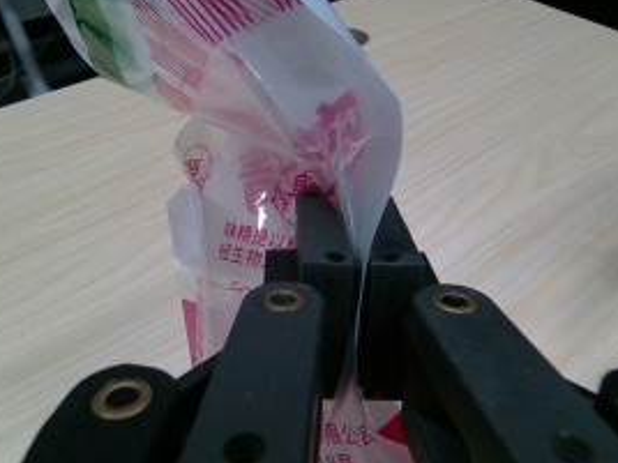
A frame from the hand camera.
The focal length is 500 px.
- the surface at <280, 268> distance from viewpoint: 9.5 centimetres
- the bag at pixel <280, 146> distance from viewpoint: 12.4 centimetres
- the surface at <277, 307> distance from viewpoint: 7.5 centimetres
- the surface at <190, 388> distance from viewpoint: 6.7 centimetres
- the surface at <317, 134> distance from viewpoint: 10.8 centimetres
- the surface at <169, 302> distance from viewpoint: 29.5 centimetres
